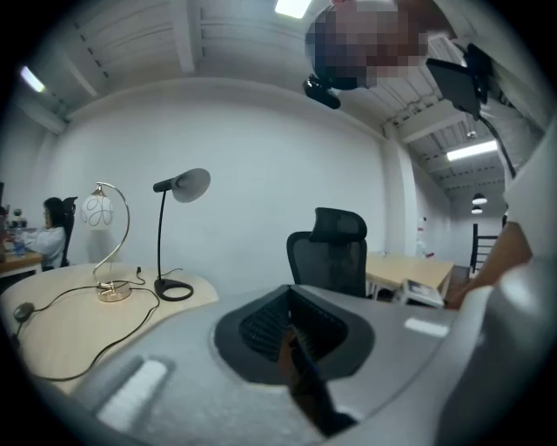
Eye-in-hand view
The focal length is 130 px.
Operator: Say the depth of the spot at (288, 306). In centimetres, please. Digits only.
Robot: 9.8
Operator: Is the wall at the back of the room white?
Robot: Yes, it is.
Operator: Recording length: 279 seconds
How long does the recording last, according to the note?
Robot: The recording lasts 279 seconds.
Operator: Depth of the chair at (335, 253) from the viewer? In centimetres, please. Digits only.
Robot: 55.3
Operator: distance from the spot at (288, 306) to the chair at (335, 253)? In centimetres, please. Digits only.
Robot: 51.7
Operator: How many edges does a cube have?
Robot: Twelve edges
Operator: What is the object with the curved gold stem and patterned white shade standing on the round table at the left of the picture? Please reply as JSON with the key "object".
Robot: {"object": "lamp"}
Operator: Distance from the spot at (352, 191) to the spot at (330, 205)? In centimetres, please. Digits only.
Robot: 33.8
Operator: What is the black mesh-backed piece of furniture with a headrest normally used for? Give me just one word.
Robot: Sitting
